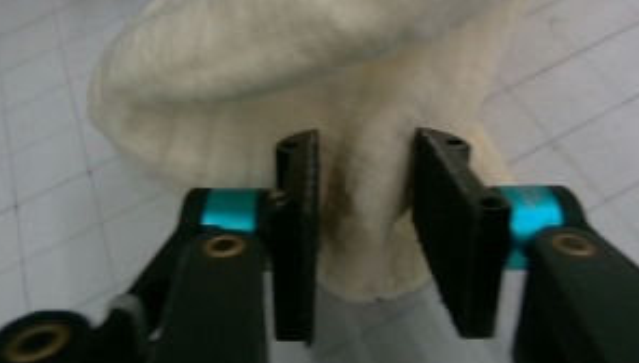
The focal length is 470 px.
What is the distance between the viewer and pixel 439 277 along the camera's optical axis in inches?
3.34

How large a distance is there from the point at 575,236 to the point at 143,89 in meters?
0.088

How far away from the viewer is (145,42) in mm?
101

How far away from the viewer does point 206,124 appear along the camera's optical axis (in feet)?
0.361

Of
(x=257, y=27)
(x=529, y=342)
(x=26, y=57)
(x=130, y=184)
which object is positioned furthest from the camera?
(x=26, y=57)

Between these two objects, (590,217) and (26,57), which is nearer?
(590,217)

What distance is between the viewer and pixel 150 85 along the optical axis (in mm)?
101

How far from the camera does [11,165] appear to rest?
0.482ft

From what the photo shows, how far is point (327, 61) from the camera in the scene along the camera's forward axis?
0.095 m

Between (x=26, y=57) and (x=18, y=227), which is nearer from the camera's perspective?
(x=18, y=227)

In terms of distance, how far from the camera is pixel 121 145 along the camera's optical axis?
0.117 metres

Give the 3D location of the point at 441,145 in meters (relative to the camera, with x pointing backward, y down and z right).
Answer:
(-0.089, -0.007, 0.023)

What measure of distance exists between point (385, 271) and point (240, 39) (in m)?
0.055

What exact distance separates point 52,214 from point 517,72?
13.9cm

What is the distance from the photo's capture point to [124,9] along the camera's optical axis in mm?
171

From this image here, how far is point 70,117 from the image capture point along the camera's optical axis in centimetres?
15.2

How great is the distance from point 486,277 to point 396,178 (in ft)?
0.100

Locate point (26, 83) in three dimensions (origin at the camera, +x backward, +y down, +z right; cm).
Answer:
(-16.2, -3.5, -10.3)

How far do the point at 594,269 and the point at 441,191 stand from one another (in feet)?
0.091

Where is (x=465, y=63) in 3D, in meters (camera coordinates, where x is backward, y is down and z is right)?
(-0.110, -0.028, 0.035)

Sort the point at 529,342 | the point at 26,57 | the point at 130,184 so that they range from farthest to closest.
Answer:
the point at 26,57, the point at 130,184, the point at 529,342

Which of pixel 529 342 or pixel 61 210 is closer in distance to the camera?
pixel 529 342

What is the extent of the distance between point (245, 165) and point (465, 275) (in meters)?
0.060
